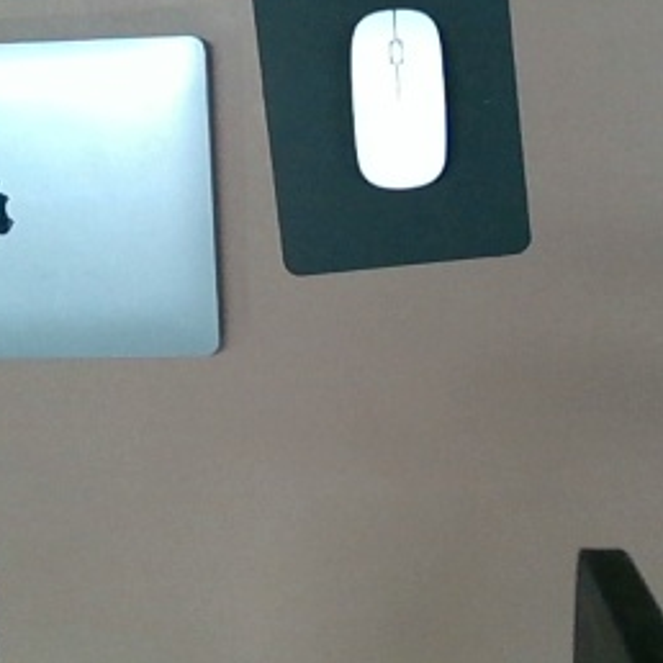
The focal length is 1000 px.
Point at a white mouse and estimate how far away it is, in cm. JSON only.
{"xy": [397, 60], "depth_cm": 63.0}
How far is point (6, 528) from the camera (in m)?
0.700
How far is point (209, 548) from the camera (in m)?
0.694
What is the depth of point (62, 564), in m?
0.701
